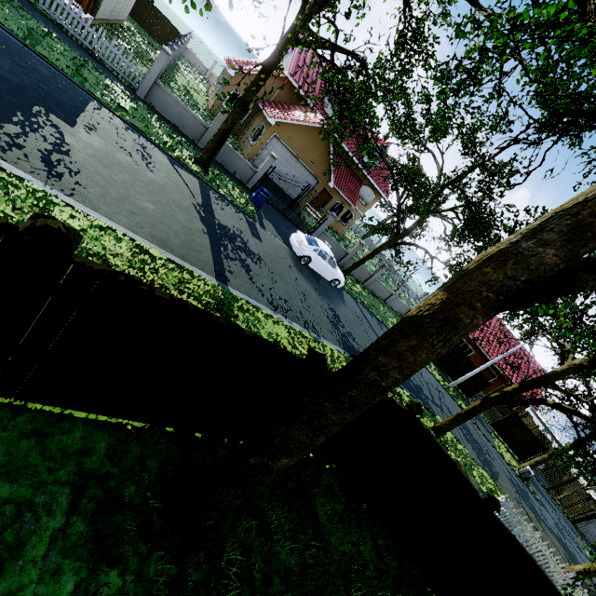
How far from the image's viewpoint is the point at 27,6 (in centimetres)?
1143

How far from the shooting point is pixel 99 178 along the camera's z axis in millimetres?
8039

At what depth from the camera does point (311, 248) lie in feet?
53.4

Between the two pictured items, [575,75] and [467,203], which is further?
[467,203]

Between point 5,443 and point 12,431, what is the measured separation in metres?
0.14

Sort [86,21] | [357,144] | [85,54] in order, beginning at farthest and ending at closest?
[86,21], [85,54], [357,144]

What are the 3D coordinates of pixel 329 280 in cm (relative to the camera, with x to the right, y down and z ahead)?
(189, -104, 1802)

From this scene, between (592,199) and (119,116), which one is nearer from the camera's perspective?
(592,199)

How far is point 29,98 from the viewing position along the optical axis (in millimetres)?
8023

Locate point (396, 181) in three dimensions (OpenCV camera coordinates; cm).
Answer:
(690, -821, 2094)

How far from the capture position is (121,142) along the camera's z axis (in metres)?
10.3

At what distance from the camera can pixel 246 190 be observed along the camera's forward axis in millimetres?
17609

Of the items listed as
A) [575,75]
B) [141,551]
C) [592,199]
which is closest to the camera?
[592,199]

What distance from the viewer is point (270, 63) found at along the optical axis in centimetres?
1209

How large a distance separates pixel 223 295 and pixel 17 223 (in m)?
4.63

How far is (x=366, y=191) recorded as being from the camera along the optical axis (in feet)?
104

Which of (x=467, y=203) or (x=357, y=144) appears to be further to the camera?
(x=467, y=203)

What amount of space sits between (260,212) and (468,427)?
20.5 metres

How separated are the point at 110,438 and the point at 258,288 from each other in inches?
283

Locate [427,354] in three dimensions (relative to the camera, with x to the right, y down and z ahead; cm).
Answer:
(114, 50, 262)

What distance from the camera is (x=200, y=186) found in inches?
514

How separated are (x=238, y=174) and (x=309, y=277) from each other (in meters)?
7.74

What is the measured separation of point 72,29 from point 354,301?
19.3 m
